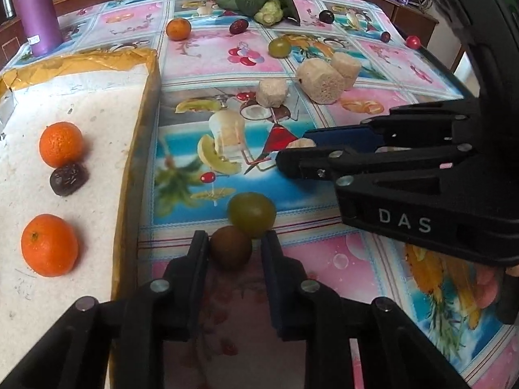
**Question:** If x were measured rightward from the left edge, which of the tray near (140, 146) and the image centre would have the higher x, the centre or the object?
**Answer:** the centre

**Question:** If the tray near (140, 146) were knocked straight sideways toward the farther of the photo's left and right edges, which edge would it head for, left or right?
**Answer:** right

